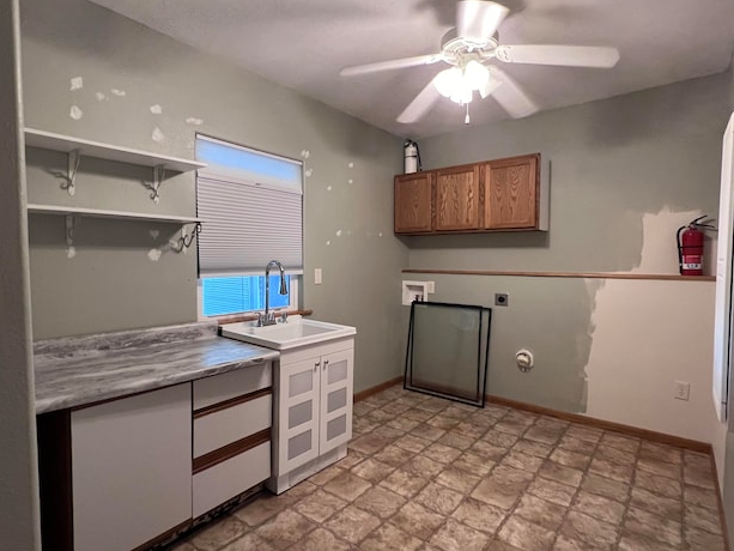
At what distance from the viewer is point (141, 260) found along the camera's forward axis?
216cm

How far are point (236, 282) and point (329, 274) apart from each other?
33.4 inches

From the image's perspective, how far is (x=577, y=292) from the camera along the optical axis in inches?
126

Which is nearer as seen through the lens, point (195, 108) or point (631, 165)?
point (195, 108)

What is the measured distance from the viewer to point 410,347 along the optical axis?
13.3 ft

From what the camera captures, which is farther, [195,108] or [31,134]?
[195,108]

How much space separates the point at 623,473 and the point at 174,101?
3.51 meters

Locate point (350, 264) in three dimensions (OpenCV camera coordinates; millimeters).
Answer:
(-150, -101, 3524)

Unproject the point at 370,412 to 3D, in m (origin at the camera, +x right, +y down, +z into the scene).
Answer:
(0.03, 1.17, 3.35)

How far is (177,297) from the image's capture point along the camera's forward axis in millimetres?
2318

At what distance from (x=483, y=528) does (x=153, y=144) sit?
2669 mm

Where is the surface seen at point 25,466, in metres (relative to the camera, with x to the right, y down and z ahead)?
(-0.52, 0.29, 0.60)

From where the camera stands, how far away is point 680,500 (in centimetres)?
219

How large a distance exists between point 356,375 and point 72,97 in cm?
280

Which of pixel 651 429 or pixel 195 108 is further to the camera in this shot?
pixel 651 429

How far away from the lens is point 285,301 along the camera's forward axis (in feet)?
9.86

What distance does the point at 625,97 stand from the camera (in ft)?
9.75

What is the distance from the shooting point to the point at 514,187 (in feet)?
10.6

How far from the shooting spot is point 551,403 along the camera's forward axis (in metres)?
3.33

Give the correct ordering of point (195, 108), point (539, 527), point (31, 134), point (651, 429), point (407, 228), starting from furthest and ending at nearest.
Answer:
1. point (407, 228)
2. point (651, 429)
3. point (195, 108)
4. point (539, 527)
5. point (31, 134)

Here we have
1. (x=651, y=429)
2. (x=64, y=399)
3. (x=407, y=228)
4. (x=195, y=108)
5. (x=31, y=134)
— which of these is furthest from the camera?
(x=407, y=228)

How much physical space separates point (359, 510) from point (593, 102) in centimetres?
333

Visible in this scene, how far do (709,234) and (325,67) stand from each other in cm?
280
